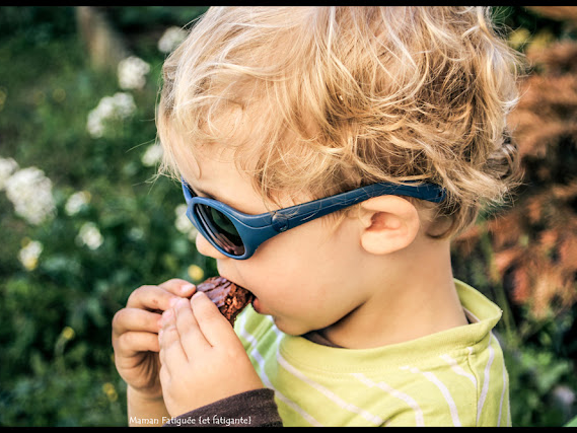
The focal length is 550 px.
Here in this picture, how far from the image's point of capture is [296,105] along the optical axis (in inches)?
49.3

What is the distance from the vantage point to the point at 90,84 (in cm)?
544

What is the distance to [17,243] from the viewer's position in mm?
3685

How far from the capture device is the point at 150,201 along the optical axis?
3.41 meters

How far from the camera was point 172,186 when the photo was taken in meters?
3.55

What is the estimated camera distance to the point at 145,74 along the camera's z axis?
4709 millimetres

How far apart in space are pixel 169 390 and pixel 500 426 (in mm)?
845

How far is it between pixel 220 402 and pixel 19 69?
605cm

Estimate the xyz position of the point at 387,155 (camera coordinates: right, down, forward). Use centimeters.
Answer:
(24, -14, 129)

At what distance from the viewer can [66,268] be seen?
2.97m

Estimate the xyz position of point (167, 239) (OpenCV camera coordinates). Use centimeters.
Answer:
(-67, 13, 309)

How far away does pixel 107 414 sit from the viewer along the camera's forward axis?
2.56 metres

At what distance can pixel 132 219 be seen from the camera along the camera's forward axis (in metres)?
3.23

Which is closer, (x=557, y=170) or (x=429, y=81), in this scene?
(x=429, y=81)

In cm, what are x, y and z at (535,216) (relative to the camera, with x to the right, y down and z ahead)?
(126, 0, 277)

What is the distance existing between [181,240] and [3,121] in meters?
3.30

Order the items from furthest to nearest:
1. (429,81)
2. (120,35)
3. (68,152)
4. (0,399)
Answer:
(120,35), (68,152), (0,399), (429,81)

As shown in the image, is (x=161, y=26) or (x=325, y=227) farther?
(x=161, y=26)

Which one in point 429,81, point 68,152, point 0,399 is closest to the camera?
point 429,81

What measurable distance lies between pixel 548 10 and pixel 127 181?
2956mm

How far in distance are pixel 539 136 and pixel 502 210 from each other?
1.38 feet

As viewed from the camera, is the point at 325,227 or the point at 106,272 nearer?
the point at 325,227

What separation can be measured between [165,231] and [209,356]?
185 centimetres
